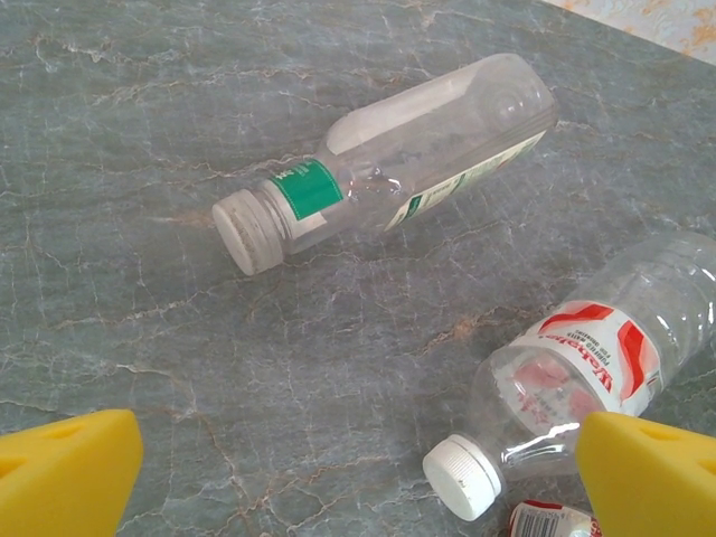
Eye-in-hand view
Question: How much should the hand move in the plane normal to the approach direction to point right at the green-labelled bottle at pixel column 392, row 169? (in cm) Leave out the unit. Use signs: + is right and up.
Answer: 1.6, 2.1

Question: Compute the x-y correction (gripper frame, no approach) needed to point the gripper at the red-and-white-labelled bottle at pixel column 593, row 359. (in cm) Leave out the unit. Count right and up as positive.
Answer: 10.8, -5.3

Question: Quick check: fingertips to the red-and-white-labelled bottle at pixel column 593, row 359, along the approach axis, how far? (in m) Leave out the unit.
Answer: 0.095

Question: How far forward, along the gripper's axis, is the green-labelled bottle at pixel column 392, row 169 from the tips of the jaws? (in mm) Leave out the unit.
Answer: 153

